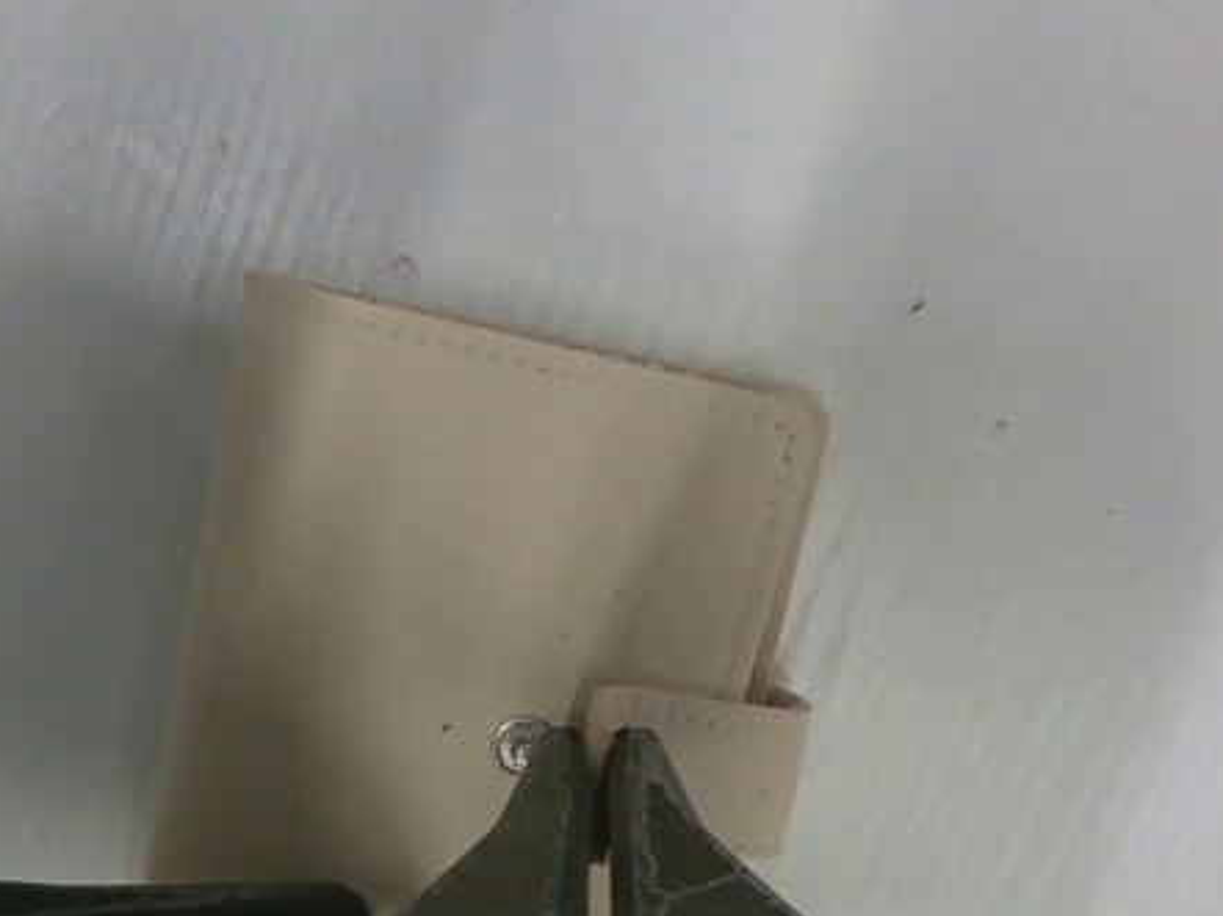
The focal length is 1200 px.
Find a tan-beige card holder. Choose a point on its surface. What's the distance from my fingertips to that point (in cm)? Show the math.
Where the fingertips would meet: pixel (601, 750), depth ≈ 15.0 cm
Tan-beige card holder: pixel (510, 507), depth ≈ 14.8 cm
Forward = object depth − fingertip depth = 14.8 − 15.0 = -0.2 cm
Right of the fingertips ≈ -1.1 cm
Down from the fingertips ≈ -3.0 cm
Total distance = √(forward² + right² + down²) = √((-0.2)² + (-1.1)² + (-3.0)²) = 3.2 cm
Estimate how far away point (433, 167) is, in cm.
15.7
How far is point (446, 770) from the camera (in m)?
0.156
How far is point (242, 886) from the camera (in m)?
0.144
